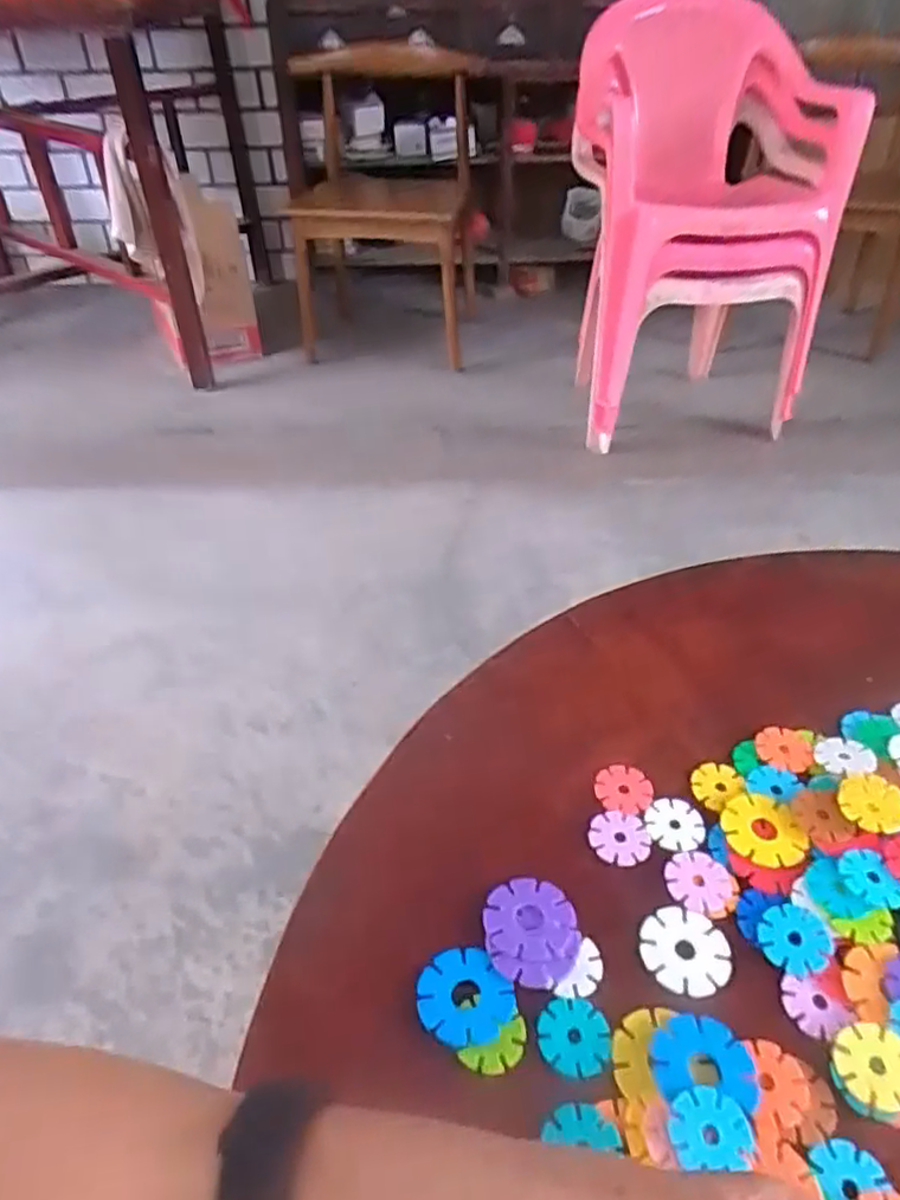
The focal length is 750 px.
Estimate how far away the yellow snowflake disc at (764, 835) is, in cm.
40.6
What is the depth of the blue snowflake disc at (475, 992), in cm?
34.0
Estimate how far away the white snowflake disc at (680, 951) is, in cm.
36.2
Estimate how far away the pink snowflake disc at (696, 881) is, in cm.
38.7
